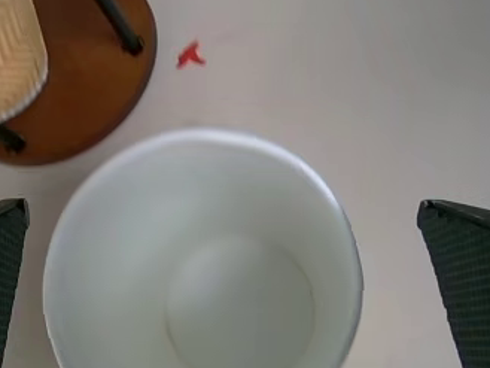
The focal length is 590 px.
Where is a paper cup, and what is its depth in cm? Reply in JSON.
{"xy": [201, 291], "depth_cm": 21.8}
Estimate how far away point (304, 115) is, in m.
0.230
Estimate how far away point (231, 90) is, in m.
0.240
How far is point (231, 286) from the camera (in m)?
0.216
